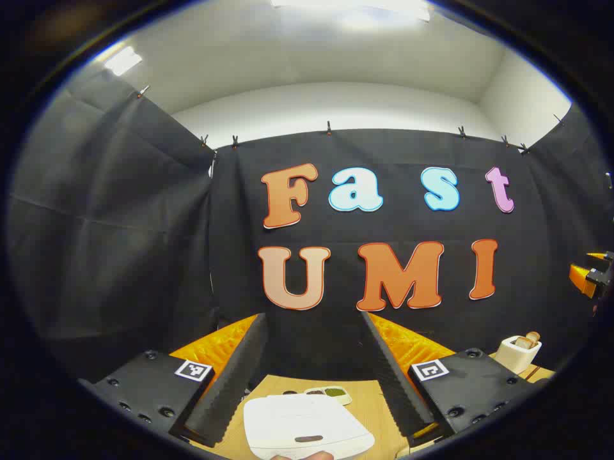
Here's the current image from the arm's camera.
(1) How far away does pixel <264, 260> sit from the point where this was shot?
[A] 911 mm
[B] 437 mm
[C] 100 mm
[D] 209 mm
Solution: [A] 911 mm
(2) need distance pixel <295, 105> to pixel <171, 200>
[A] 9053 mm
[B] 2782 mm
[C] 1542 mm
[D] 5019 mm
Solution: [C] 1542 mm
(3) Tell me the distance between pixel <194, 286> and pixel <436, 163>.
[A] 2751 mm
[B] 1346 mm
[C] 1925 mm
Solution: [B] 1346 mm
